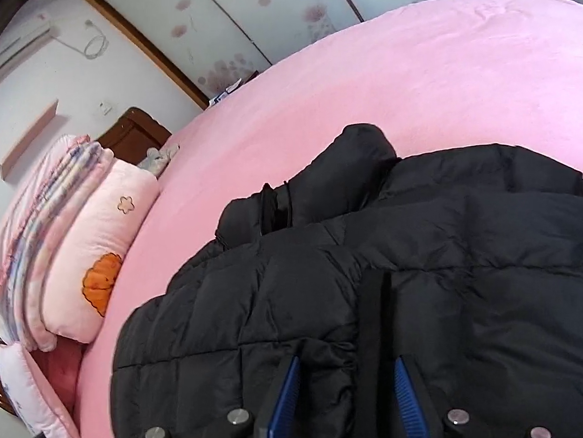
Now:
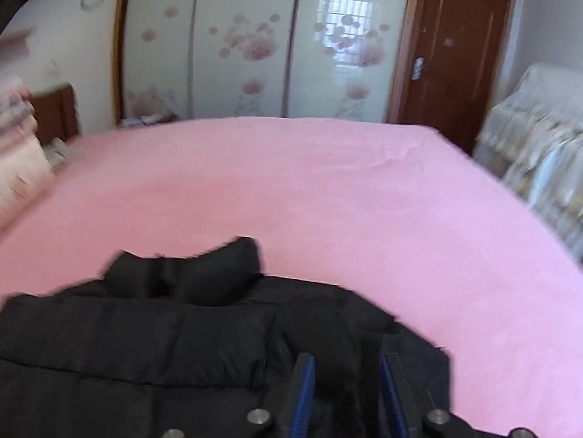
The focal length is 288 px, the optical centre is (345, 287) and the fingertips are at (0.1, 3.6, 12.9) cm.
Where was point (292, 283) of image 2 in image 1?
[438, 156]
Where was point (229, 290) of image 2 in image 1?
[358, 189]
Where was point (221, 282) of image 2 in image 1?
[343, 184]
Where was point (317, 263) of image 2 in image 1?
[462, 128]
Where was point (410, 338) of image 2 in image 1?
out of view
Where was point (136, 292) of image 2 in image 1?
[251, 234]
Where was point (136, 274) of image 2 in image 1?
[246, 217]
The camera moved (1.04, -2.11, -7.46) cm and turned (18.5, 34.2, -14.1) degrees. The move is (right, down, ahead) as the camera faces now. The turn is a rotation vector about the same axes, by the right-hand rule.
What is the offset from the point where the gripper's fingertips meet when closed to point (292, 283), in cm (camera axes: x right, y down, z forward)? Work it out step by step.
In image 1: (438, 156)
Lens distortion: too large to triangulate
Depth: about 28.8 cm
Right of the camera = (x - centre x) * depth / focal length = (292 - 345) * 28.8 / 288 = -5.3 cm
Down from the camera = (y - centre y) * depth / focal length = (283 - 287) * 28.8 / 288 = -0.4 cm
From the fingertips = (right, down, depth) - fingertips = (-5.3, -0.4, 28.8) - (0.1, 3.6, 12.9) = (-5.4, -4.0, 15.9) cm
If I closed now, would that point be between the fingertips? no
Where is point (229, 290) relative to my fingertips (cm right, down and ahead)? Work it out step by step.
In image 1: (358, 189)
Lens distortion: too large to triangulate
Depth: about 26.9 cm
Right of the camera: about -11.5 cm
Down from the camera: about 0.3 cm
From the fingertips = (right, down, depth) - fingertips = (-11.5, 0.3, 26.9) - (0.1, 3.6, 12.9) = (-11.6, -3.3, 14.0) cm
If I closed now, would that point be between the fingertips? no
